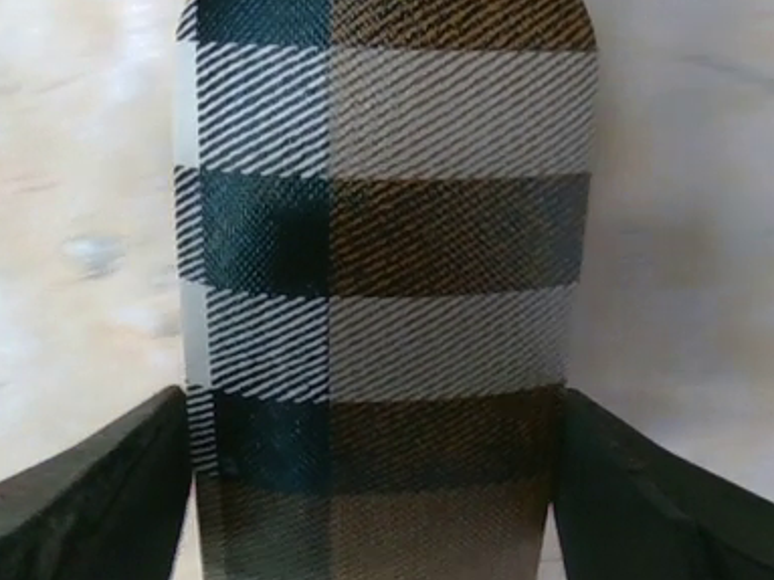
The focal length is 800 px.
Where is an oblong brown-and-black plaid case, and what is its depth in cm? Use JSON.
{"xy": [384, 209], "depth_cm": 11.1}
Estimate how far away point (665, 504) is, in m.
0.091
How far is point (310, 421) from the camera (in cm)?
12.0
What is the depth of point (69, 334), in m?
0.158
